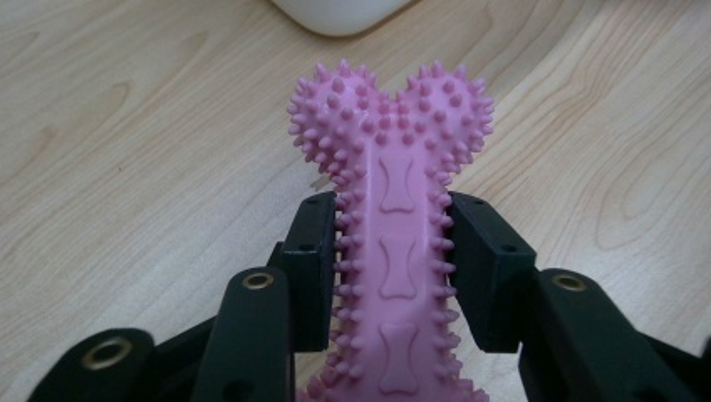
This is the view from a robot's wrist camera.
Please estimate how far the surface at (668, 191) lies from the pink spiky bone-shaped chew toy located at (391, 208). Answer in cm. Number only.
17.3
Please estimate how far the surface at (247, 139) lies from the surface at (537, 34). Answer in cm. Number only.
17.3
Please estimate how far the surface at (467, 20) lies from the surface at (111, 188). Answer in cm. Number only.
20.8
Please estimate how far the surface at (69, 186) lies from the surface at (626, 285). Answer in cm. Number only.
25.7
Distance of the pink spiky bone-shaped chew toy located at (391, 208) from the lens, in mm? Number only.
77
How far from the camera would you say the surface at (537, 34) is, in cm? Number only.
20.7
